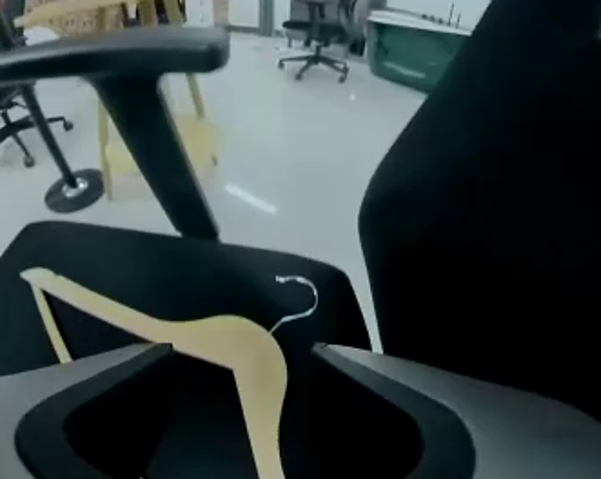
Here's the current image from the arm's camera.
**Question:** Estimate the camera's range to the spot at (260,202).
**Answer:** 1.86 m

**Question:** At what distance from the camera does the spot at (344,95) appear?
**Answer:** 3.39 m

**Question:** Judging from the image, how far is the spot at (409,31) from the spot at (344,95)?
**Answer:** 1.27 m

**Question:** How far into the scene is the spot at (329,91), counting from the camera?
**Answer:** 3.41 m

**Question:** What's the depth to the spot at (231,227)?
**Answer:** 1.68 m

